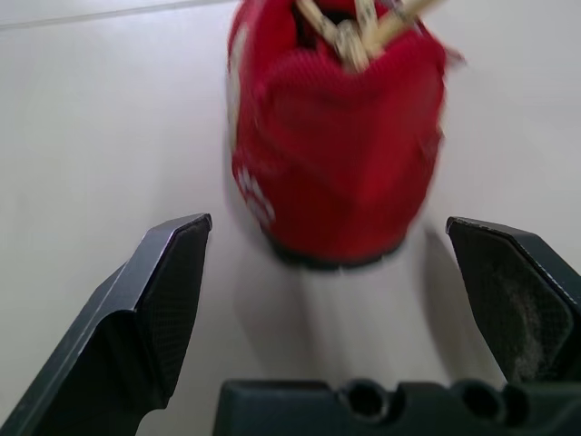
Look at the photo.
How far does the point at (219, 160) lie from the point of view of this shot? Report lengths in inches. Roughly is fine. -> 5
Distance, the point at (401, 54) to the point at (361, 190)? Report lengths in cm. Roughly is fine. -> 3
